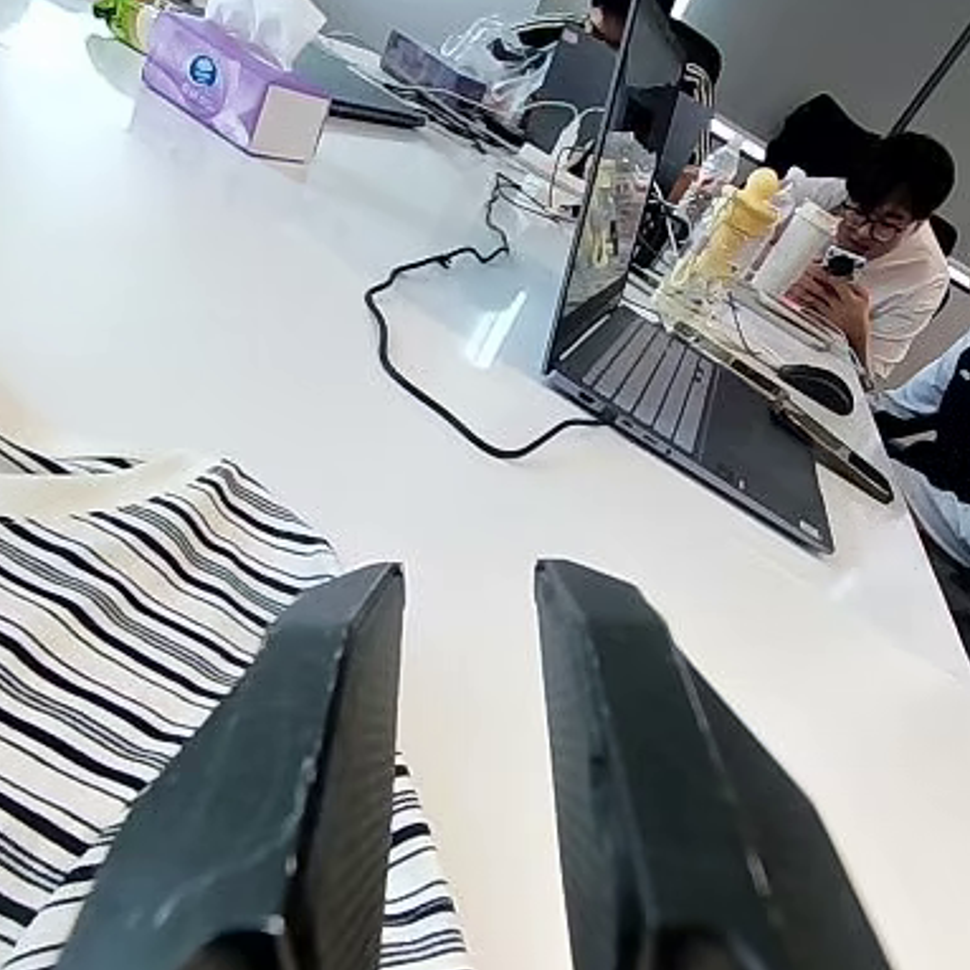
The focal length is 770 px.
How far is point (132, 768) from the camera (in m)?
0.19
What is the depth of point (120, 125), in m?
0.54
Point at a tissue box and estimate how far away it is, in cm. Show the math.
Pixel: (211, 72)
Edges: (210, 126), (258, 51)
Span in pixels = sqrt((258 - 210)^2 + (126 - 51)^2) = 89 px
Real span: about 7.0 cm
Distance = focal length * real span / span in pixels = 770 * 7.0 / 89 = 60.6 cm
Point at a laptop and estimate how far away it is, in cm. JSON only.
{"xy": [616, 363], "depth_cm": 65.7}
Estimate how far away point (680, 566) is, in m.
0.44
